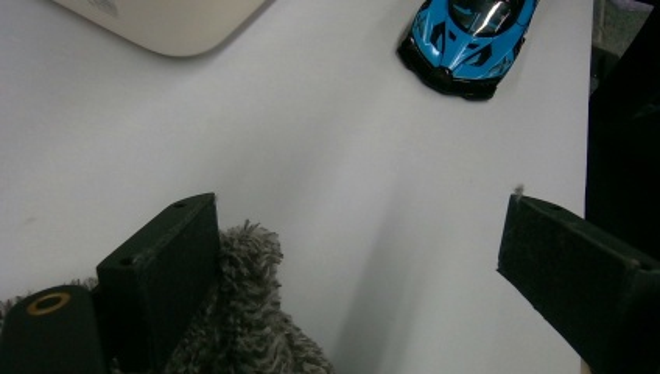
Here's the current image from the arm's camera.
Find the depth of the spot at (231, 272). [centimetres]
9.2
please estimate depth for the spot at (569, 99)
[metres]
0.228
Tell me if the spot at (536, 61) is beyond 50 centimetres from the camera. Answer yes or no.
No
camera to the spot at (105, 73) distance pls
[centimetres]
19.4
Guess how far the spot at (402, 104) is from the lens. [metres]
0.209
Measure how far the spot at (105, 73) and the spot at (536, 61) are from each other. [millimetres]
282
